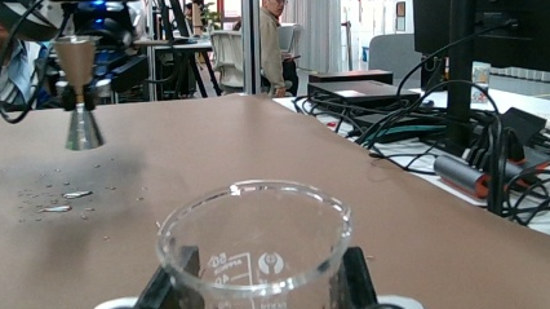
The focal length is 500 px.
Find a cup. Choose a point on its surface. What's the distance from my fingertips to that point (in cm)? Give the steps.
Where the fingertips would meet: pixel (267, 270), depth ≈ 16.4 cm
Cup: pixel (264, 307), depth ≈ 12.4 cm
Ahead = object depth - fingertip depth = 12.4 - 16.4 = -4.0 cm
Right of the fingertips ≈ 0.2 cm
Down from the fingertips ≈ -0.6 cm
Total distance = √(ahead² + right² + down²) = √((-4.0)² + 0.2² + (-0.6)²) = 4.0 cm
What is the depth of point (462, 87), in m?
0.817
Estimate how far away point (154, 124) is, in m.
1.011
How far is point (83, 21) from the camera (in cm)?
55.7
